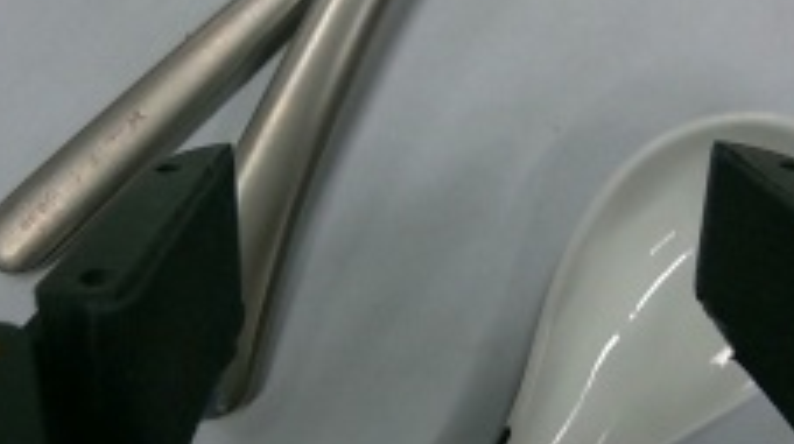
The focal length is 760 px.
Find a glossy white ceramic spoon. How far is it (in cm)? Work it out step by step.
Location: (631, 379)
Opposite edges: (547, 298), (740, 405)
Size in pixels = √((740 - 547)² + (405 - 298)²) = 221 px
Physical size ≈ 3.9 cm
Depth = focal length × physical size / size in pixels = 760 × 3.9 / 221 = 13.4 cm
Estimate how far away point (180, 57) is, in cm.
13.6
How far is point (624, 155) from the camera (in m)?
0.136
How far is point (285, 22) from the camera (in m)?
0.136
